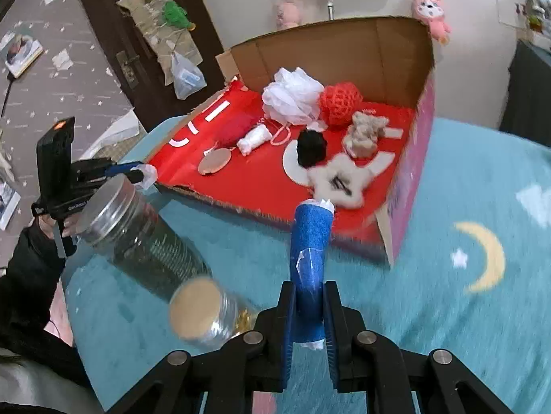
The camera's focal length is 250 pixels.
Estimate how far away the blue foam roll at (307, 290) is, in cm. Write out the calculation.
True size ≈ 7.6 cm
Endpoints: (304, 344), (314, 200)
Apparent size = sqrt((314 - 304)^2 + (344 - 200)^2) = 144 px
Distance from the camera = focal length * true size / apparent size = 250 * 7.6 / 144 = 13.2 cm
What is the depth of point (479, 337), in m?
0.127
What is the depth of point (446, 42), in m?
0.748
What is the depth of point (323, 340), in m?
0.118
